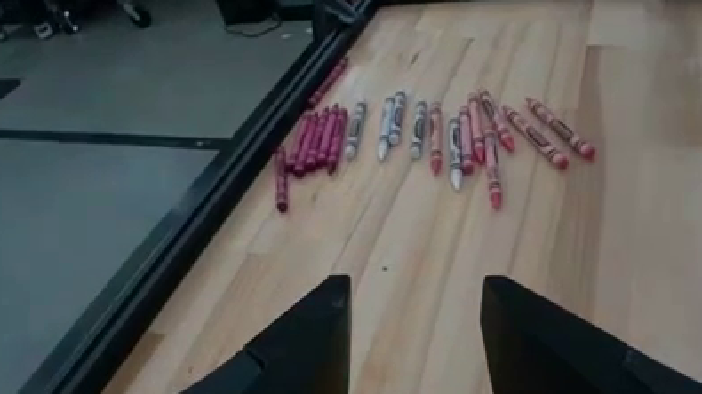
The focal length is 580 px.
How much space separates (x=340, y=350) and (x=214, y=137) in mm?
2229

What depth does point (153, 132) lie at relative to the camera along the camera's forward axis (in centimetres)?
238.1

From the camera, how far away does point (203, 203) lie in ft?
1.469

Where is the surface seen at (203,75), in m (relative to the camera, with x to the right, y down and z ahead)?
(-0.679, -0.561, 2.695)

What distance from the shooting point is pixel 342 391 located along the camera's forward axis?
93 millimetres

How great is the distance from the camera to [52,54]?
3.412 meters

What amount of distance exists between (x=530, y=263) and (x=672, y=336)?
8.9 centimetres

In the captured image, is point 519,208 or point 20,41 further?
point 20,41

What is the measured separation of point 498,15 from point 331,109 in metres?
0.226

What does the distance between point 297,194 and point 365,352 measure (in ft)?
0.544

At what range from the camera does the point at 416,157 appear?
45.7cm

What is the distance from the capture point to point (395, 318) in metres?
0.345

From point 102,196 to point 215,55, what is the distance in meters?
1.018

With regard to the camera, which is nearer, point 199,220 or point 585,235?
point 585,235

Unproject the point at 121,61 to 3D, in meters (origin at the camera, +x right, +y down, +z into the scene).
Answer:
(-1.199, -0.711, 3.066)

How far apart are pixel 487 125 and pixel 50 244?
187.9 cm

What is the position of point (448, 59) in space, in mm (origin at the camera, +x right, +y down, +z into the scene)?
(97, -136, 569)

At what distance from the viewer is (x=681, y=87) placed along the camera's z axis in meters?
0.445

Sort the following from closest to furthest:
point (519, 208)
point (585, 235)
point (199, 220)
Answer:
point (585, 235) < point (519, 208) < point (199, 220)

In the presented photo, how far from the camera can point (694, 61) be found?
0.468m

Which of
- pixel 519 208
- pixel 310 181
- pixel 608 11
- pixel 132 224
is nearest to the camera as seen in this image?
pixel 519 208

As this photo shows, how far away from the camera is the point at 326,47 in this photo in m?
0.618

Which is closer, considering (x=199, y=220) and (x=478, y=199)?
(x=478, y=199)
